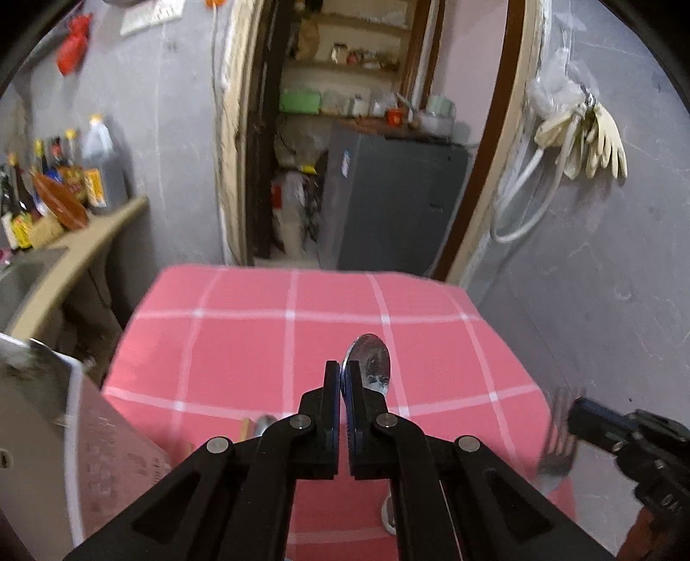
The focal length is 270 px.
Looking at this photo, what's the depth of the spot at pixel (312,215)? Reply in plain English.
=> 158.3 cm, roughly.
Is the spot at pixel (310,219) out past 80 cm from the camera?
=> yep
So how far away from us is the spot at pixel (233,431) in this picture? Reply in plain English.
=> 19.3 cm or so.
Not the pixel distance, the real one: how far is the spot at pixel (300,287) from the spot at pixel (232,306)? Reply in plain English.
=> Close to 8.5 cm.
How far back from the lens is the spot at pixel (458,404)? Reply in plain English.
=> 22.4 cm or so.
